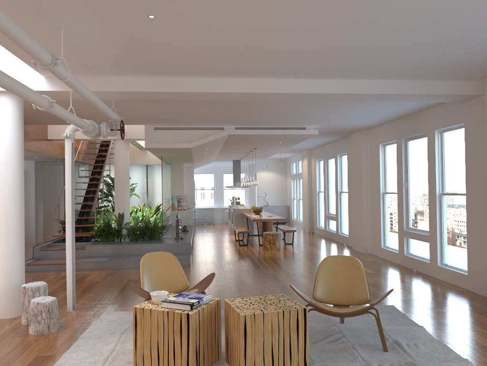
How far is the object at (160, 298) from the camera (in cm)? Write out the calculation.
Edges: (149, 293), (169, 293)
Physical size ~ 16.0 cm
Apparent size = 169 - 149 = 20 px
Focal length ~ 420 px
Depth = focal length * physical size / apparent size = 420 * 16.0 / 20 = 336.0 cm
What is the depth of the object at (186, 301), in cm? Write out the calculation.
Edges: (161, 304), (211, 298)
Physical size ~ 41.5 cm
Apparent size = sqrt((211 - 161)**2 + (304 - 298)**2) = 50 px
Depth = focal length * physical size / apparent size = 420 * 41.5 / 50 = 348.6 cm
